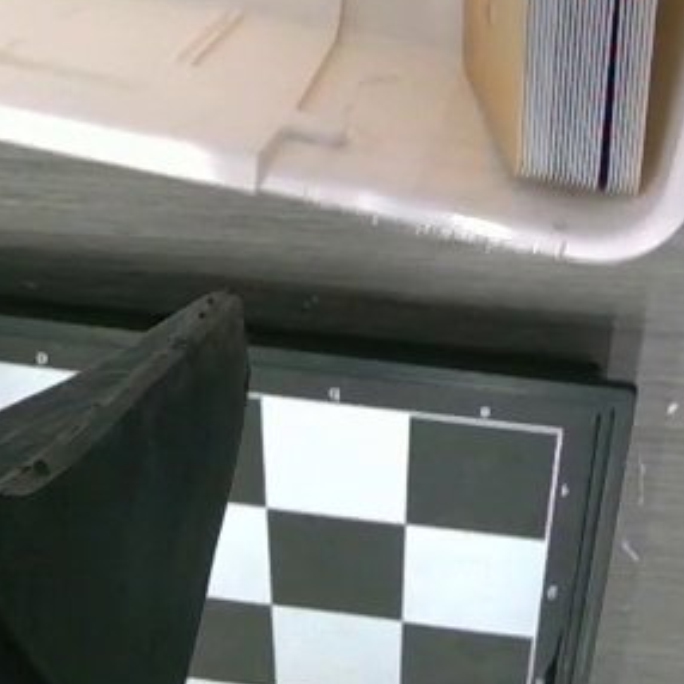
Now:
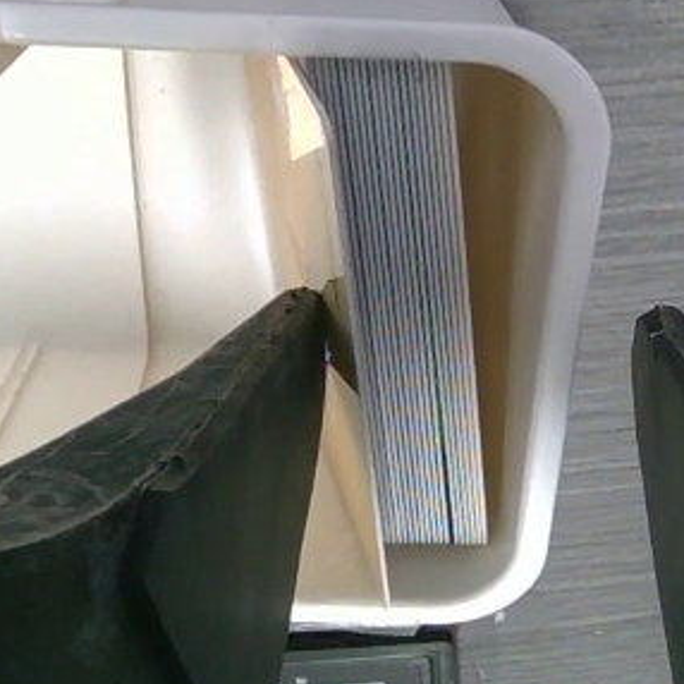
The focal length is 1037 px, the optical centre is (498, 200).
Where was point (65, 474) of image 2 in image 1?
on the gripper
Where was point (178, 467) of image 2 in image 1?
on the gripper
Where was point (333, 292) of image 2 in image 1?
moved
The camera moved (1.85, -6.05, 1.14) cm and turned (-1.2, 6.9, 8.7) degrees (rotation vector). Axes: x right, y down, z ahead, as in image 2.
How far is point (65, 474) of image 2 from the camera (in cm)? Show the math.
Match in image 1: it moves with the camera, so can't triangulate
Depth ≈ 8.1 cm
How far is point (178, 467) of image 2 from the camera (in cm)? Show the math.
Match in image 1: it moves with the camera, so can't triangulate
Depth ≈ 8.4 cm
